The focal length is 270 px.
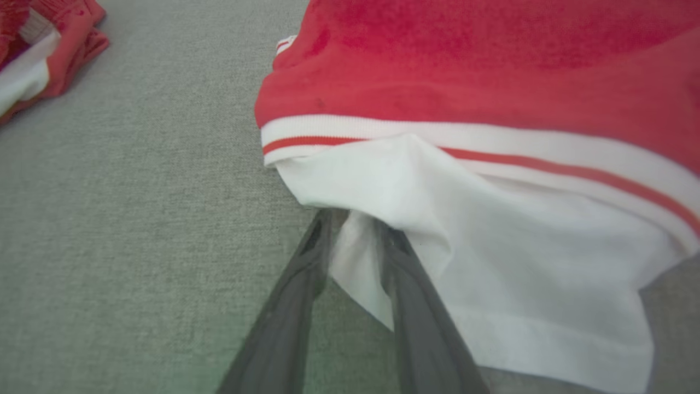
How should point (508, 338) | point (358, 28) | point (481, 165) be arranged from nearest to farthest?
point (508, 338) → point (481, 165) → point (358, 28)

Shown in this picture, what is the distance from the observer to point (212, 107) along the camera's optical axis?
139 mm

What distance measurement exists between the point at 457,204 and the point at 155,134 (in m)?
0.149

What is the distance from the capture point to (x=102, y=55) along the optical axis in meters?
0.170

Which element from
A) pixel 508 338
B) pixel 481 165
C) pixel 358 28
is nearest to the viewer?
pixel 508 338

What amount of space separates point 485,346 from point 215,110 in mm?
162

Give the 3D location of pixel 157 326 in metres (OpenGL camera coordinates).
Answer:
(-0.072, -0.043, -0.096)

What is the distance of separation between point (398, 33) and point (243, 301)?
0.146 m

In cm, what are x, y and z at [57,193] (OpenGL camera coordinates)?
(-14.1, 0.8, -12.0)

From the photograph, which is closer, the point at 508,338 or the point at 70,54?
the point at 508,338

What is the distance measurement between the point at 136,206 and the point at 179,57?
0.349 feet

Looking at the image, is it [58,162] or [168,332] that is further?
[58,162]

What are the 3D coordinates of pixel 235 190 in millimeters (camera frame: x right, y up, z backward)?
(-51, 9, -116)

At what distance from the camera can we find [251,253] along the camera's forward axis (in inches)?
4.14

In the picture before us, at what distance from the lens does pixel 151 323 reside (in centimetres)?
9.6

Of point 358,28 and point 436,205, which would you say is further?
point 358,28

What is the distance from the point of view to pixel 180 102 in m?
0.142

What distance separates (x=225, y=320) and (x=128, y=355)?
3.7cm

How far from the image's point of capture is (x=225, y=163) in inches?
4.82

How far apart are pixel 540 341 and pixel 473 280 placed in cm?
2.8

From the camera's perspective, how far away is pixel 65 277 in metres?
0.103

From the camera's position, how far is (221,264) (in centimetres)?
10.4

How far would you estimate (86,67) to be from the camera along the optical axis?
0.539 ft
